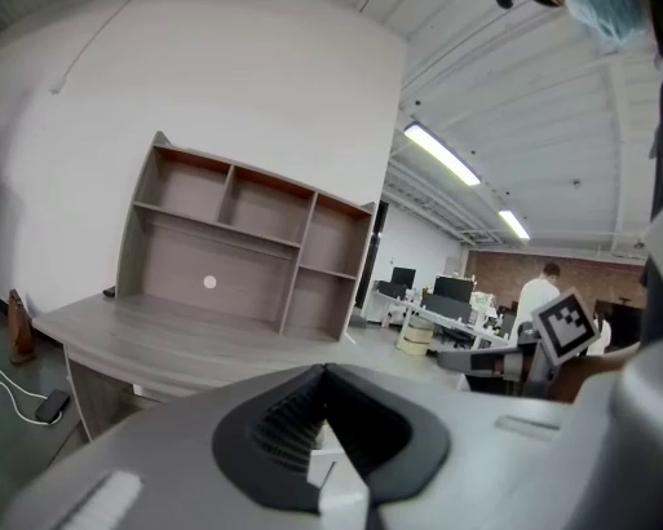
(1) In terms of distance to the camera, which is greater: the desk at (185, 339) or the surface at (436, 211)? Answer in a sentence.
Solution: Of the two, the desk at (185, 339) and the surface at (436, 211), the farther is the surface at (436, 211).
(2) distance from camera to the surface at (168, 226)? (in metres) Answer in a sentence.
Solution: The distance between the lens and the surface at (168, 226) is 0.59 m.
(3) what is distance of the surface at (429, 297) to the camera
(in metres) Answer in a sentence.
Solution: Along the camera's viewing axis, the surface at (429, 297) is 2.65 m out.
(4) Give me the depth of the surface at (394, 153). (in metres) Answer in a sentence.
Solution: The distance from the camera to the surface at (394, 153) comes out to 2.34 m.
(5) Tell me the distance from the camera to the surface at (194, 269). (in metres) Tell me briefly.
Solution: The surface at (194, 269) sits 0.65 m from the camera.
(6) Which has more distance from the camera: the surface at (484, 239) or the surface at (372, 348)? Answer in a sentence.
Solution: Of the surface at (372, 348) and the surface at (484, 239), the one with the larger depth is the surface at (484, 239).
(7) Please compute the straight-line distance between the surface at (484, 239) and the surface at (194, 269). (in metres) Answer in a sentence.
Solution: A straight line from the surface at (484, 239) to the surface at (194, 269) would be 5.57 m long.
